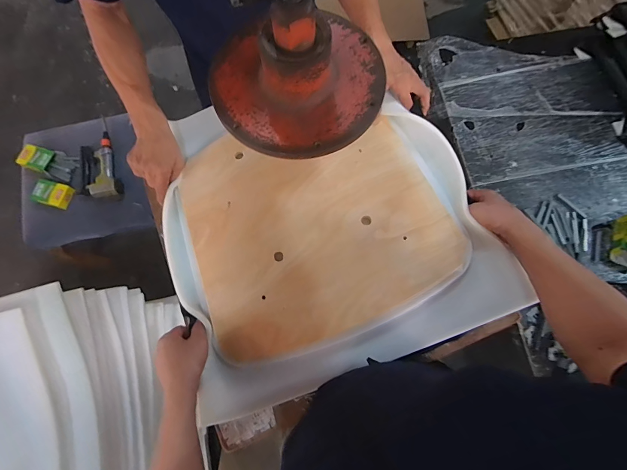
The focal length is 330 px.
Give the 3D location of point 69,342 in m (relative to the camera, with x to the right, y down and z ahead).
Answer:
(-0.553, 0.245, 0.740)

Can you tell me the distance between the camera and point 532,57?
115.2 cm

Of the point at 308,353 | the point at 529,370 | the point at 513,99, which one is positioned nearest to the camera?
the point at 308,353

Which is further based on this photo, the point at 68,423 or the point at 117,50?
the point at 68,423

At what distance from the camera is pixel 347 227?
58.2cm

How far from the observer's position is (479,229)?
57.6cm

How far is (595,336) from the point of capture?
0.41 meters

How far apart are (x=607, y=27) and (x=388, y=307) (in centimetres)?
126.2

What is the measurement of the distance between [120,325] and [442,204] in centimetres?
92.8

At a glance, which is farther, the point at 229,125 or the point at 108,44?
the point at 108,44

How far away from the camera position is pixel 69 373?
74.0 centimetres

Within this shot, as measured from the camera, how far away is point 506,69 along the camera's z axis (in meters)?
1.16

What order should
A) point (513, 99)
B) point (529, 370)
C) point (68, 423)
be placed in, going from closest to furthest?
point (68, 423), point (529, 370), point (513, 99)

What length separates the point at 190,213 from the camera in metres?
0.62

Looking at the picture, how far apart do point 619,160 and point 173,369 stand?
4.531 feet

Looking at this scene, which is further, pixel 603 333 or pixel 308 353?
pixel 308 353

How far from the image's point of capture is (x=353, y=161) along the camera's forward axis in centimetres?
62.7

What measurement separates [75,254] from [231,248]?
4.462 ft

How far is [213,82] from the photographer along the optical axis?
0.27 m

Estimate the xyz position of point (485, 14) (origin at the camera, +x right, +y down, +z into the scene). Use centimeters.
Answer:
(111.1, -142.2, 211.1)

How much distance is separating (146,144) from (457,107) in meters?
0.99

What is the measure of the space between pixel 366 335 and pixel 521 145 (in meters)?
0.92

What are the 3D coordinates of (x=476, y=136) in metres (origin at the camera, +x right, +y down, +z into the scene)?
(0.540, -0.326, 1.083)
